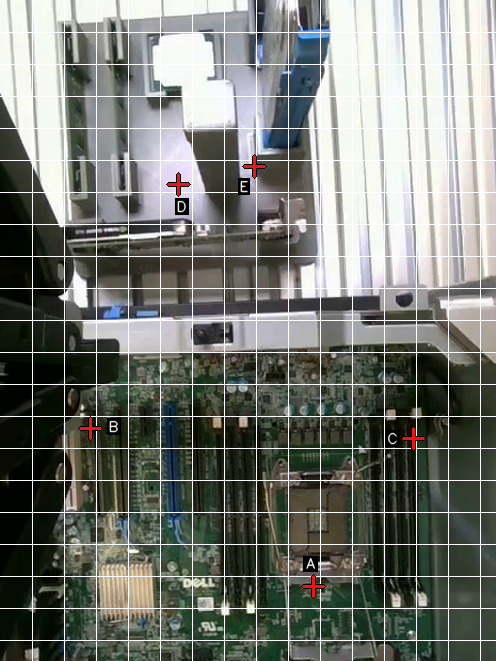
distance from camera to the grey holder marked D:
368 mm
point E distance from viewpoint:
368 mm
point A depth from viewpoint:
360 mm
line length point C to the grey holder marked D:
287 mm
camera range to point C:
357 mm
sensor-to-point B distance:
355 mm
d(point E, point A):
353 mm
